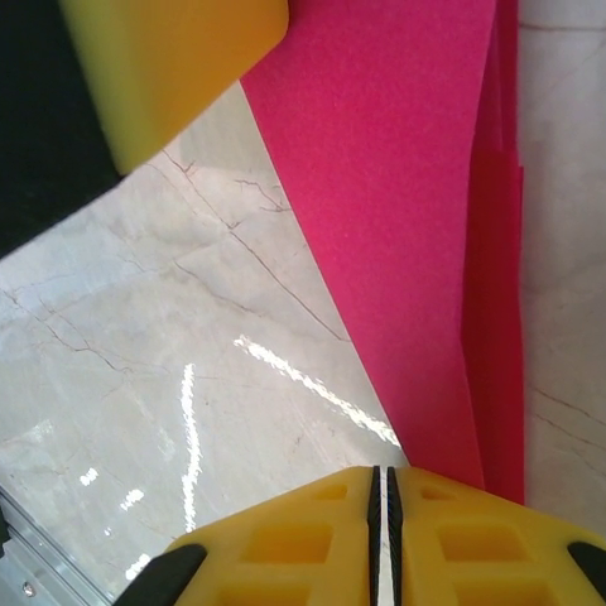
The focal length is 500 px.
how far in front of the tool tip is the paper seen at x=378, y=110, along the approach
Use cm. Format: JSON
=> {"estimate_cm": 0.5}
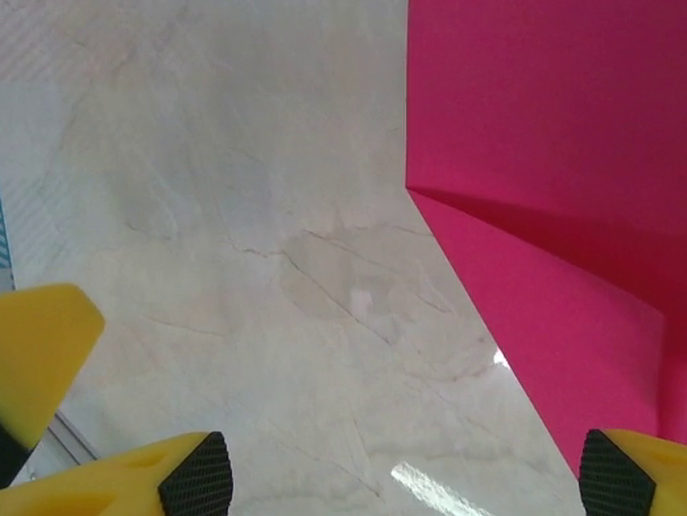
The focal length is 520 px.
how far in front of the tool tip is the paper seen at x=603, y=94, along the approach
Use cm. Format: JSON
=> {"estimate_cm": 5.8}
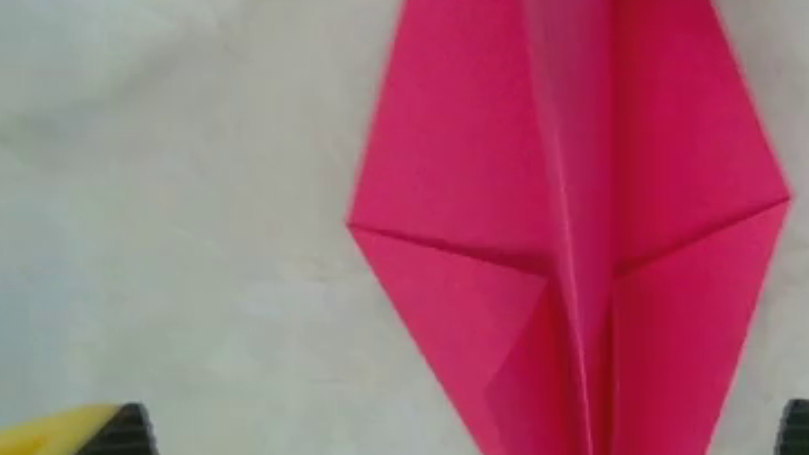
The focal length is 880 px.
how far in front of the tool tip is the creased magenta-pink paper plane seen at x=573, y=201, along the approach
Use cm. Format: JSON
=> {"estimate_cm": 11.5}
